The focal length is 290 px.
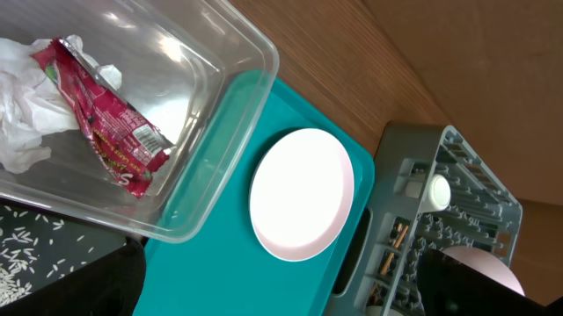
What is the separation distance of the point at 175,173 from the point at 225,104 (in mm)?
93

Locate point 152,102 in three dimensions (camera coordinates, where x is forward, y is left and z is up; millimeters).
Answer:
(290, 133, 58)

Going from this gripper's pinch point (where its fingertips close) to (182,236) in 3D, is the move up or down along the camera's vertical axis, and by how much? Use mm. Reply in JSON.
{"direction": "down", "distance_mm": 26}

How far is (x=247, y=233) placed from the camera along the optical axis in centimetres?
37.3

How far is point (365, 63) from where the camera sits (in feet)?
1.565

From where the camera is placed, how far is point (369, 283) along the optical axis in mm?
442

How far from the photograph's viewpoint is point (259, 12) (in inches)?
13.97

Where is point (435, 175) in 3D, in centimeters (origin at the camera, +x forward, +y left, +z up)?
(45.0, -24.1, -2.5)

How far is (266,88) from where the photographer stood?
0.248 metres

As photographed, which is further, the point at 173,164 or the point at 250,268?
the point at 250,268

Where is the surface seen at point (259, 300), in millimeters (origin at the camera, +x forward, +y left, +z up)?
(396, 32, -197)

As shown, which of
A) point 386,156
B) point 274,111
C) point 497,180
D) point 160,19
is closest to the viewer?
point 160,19

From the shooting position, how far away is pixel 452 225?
61.1 centimetres

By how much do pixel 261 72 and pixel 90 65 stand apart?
0.132 m

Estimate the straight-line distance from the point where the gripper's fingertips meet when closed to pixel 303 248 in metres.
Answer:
0.348

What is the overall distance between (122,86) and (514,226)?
899 millimetres

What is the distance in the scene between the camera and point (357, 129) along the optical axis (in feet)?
1.579

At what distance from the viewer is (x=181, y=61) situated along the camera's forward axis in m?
0.302

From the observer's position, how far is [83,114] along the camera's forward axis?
22.3 centimetres

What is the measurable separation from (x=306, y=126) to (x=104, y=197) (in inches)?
10.31

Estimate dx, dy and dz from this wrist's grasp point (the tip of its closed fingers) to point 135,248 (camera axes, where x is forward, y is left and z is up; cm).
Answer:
(-0.5, 4.6, 0.5)

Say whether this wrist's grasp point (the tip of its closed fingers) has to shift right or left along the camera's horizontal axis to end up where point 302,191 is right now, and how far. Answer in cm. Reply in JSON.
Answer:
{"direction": "right", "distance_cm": 2.9}

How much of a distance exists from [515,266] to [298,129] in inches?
37.58

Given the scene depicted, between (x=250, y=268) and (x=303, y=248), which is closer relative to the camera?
(x=250, y=268)

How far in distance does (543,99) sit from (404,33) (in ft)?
0.849

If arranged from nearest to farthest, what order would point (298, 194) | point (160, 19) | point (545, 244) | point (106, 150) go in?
point (106, 150) < point (160, 19) < point (298, 194) < point (545, 244)

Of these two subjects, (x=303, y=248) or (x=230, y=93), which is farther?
(x=303, y=248)
